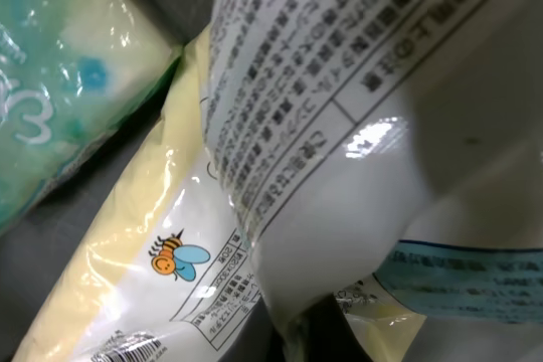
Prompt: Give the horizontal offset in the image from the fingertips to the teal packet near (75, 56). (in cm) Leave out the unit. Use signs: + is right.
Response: -6.1

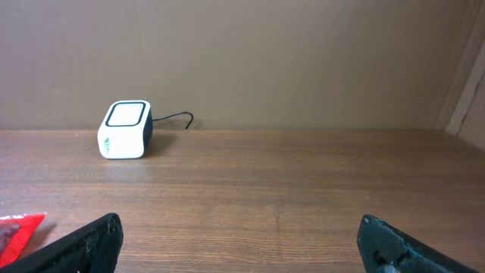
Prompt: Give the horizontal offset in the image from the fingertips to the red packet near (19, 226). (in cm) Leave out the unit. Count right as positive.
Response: -27.9

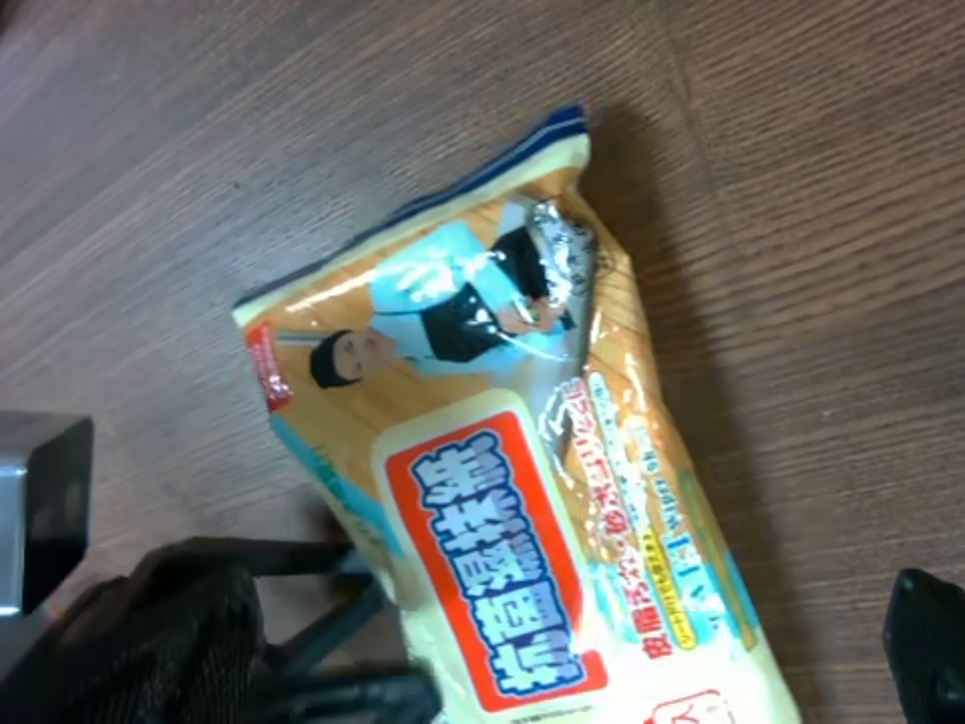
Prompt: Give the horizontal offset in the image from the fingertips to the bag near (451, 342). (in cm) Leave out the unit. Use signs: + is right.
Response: -3.5

